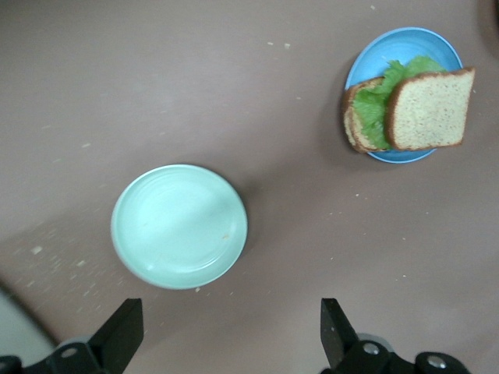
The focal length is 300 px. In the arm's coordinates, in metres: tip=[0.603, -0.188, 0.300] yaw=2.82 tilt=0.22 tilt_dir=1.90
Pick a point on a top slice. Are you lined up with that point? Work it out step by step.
Top slice: at (428, 110)
Spot straight below the gripper: (217, 181)
Error right in the picture ≈ 0.296 m
Error up in the picture ≈ 0.099 m
Picture right, in the arm's axes = (cos(yaw), sin(yaw)) = (cos(2.82), sin(2.82)) = (-0.949, 0.316)
Picture up, in the arm's axes = (-sin(yaw), cos(yaw)) = (-0.316, -0.949)
Move = error right * picture right + error up * picture up = 0.296 * (-0.949, 0.316) + 0.099 * (-0.316, -0.949) = (-0.312, 0.000) m
New position = tip + move = (0.603, -0.188) + (-0.312, 0.000) = (0.291, -0.188) m
Length of the move = sqrt((-0.312)^2 + 0.000^2) = 0.312 m
Lined up (within 0.02 m)? 0.312 >= 0.02, so no
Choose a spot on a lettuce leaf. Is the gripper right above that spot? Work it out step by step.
Lettuce leaf: at (382, 102)
Spot straight below the gripper: (217, 181)
Error right in the picture ≈ 0.233 m
Error up in the picture ≈ 0.109 m
Picture right, in the arm's axes = (cos(yaw), sin(yaw)) = (cos(2.82), sin(2.82)) = (-0.949, 0.316)
Picture up, in the arm's axes = (-sin(yaw), cos(yaw)) = (-0.316, -0.949)
Move = error right * picture right + error up * picture up = 0.233 * (-0.949, 0.316) + 0.109 * (-0.316, -0.949) = (-0.256, -0.030) m
New position = tip + move = (0.603, -0.188) + (-0.256, -0.030) = (0.347, -0.218) m
Length of the move = sqrt((-0.256)^2 + (-0.030)^2) = 0.258 m
Lined up (within 0.02 m)? 0.258 >= 0.02, so no
